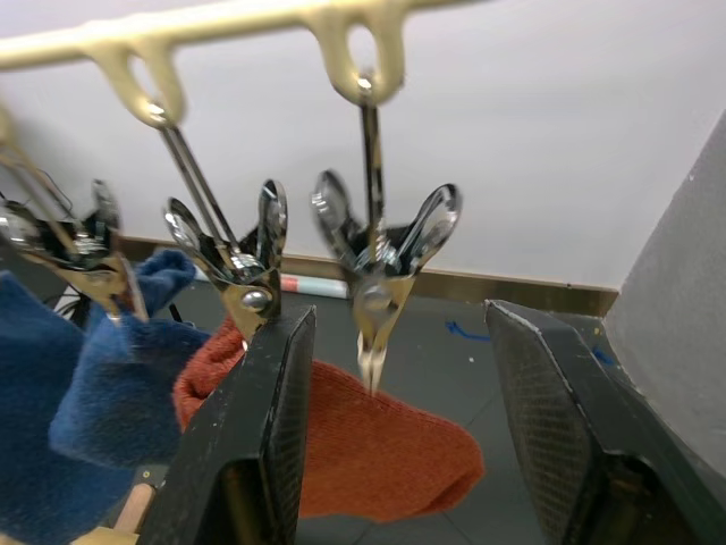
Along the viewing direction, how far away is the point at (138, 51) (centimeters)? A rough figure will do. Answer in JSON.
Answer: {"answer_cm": 10}
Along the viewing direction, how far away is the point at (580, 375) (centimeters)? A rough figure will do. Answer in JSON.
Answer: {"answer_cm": 7}
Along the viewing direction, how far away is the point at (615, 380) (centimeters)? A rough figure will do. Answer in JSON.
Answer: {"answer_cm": 7}
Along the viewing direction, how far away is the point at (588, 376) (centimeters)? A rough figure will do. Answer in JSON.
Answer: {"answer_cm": 7}
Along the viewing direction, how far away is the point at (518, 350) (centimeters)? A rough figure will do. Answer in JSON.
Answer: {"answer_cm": 9}
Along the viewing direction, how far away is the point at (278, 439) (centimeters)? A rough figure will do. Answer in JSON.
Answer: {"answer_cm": 6}
